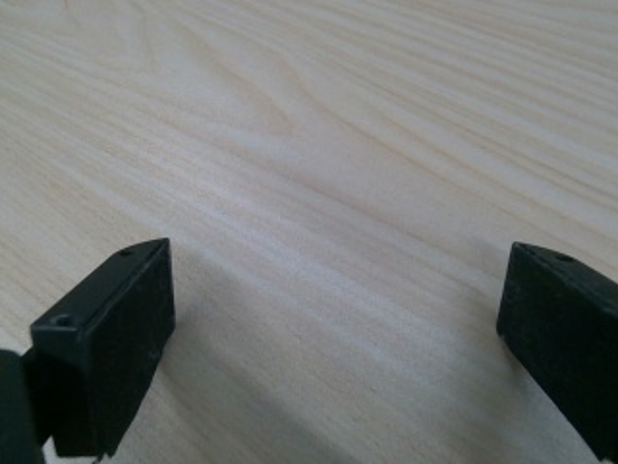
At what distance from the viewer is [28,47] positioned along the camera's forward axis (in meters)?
0.15

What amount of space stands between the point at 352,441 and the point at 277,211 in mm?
61

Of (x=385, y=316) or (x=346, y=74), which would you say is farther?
(x=346, y=74)

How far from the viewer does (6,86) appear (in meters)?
0.14

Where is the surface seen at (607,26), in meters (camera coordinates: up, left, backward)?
(0.078, -0.113, -0.162)

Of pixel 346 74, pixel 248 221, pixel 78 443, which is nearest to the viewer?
pixel 78 443

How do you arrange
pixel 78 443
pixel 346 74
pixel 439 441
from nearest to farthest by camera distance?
pixel 78 443 < pixel 439 441 < pixel 346 74

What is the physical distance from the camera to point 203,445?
0.09 meters

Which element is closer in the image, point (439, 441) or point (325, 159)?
point (439, 441)

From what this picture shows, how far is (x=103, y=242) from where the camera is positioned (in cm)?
11.2

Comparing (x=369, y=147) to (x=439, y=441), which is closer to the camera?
(x=439, y=441)

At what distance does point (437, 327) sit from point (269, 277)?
0.144ft

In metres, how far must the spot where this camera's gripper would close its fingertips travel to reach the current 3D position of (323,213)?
0.01

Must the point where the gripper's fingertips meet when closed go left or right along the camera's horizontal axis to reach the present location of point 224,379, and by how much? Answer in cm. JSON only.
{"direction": "left", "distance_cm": 2.4}

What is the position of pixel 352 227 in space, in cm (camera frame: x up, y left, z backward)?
(0.1, -1.2, -11.8)

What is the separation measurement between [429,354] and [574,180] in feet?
0.24

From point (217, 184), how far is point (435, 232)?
0.209ft

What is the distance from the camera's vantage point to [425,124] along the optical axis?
0.14 meters

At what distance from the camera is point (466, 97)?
14.3cm

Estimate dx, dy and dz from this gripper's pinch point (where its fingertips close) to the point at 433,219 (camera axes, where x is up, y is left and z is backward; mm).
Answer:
(10, -30, -7)

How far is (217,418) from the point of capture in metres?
0.09

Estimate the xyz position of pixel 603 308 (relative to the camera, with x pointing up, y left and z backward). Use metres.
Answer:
(-0.011, -0.044, -0.064)

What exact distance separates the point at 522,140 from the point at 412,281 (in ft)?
0.21

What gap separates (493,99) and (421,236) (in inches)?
2.41

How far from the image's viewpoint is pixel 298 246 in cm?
11.4

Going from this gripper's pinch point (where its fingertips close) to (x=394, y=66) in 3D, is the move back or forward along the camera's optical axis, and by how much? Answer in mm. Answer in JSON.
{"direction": "forward", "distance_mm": 37}

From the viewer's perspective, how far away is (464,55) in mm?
153
